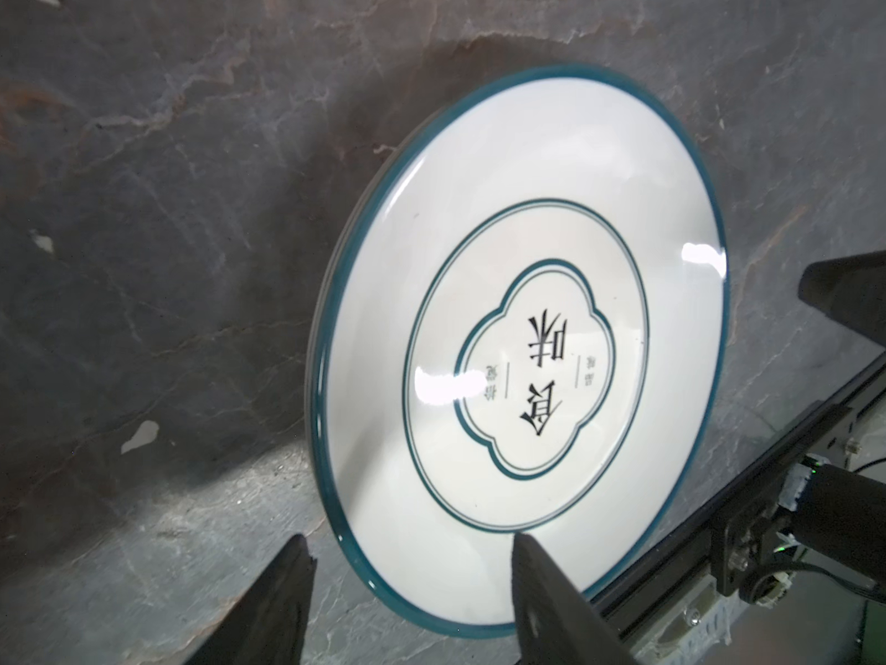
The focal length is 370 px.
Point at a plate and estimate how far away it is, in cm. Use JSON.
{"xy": [522, 317], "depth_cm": 15.1}
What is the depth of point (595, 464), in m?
0.184
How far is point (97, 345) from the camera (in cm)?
10.3
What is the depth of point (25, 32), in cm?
8.7
